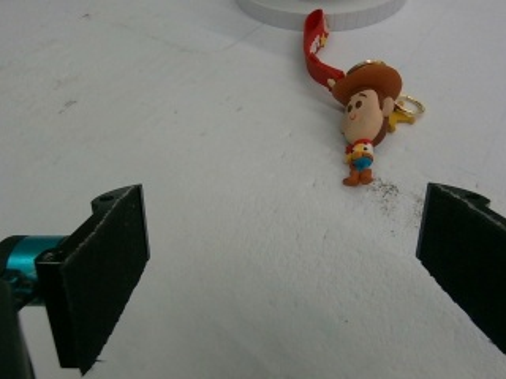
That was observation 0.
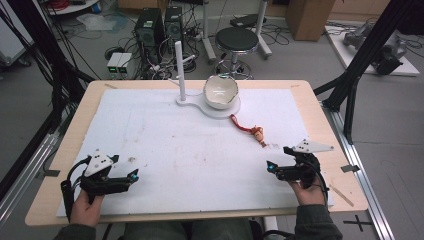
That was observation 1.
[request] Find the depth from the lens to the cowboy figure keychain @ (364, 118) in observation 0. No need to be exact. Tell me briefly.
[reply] Approximately 8 inches.
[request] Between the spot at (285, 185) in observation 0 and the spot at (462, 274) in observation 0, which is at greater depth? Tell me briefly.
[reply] Looks like the spot at (285, 185) in observation 0.
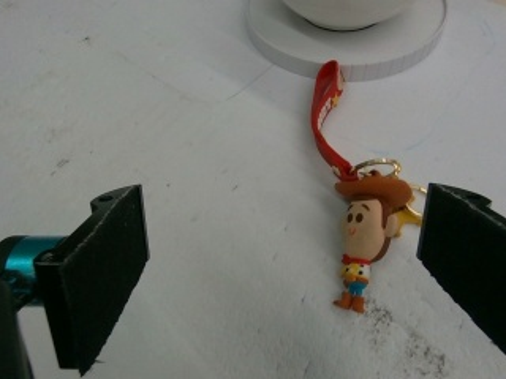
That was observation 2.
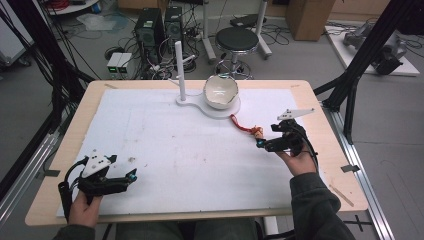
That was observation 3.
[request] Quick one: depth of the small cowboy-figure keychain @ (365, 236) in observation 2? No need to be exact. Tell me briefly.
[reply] It's 7 inches away.
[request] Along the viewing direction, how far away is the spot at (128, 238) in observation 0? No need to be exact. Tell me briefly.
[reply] The depth is 4 inches.
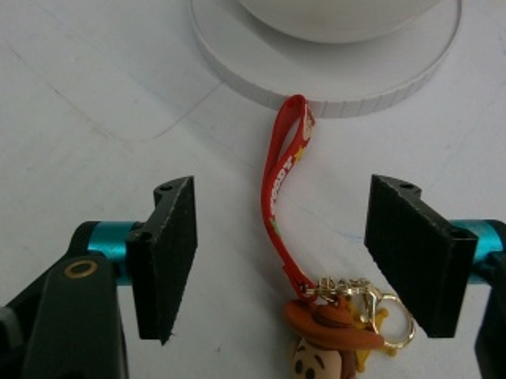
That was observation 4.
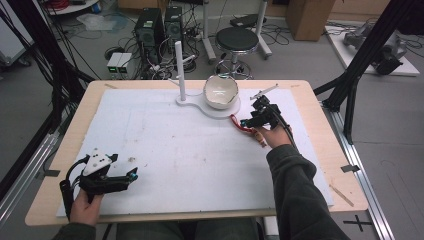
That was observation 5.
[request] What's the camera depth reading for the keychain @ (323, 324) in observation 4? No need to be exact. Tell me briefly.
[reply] 5 inches from the camera.
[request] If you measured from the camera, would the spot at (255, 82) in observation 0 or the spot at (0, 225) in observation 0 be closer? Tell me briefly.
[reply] The spot at (0, 225) in observation 0 is the nearer one.
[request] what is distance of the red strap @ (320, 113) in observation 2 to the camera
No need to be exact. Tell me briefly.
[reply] It's about 9 inches away.
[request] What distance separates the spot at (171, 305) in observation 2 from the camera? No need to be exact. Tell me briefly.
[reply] I'd say 7 inches.
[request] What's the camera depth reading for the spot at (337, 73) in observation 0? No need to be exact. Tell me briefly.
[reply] The spot at (337, 73) in observation 0 sits about 9 inches away.
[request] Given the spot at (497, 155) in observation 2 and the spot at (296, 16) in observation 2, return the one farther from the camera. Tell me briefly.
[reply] the spot at (296, 16) in observation 2
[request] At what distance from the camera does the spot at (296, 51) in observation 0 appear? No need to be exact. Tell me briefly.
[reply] Close to 11 inches.
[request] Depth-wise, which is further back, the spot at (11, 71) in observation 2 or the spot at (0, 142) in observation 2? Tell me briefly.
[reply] That would be the spot at (11, 71) in observation 2.
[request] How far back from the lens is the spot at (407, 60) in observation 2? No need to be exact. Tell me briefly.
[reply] The spot at (407, 60) in observation 2 sits about 10 inches away.
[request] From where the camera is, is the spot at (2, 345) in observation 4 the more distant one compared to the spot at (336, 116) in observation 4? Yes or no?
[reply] no
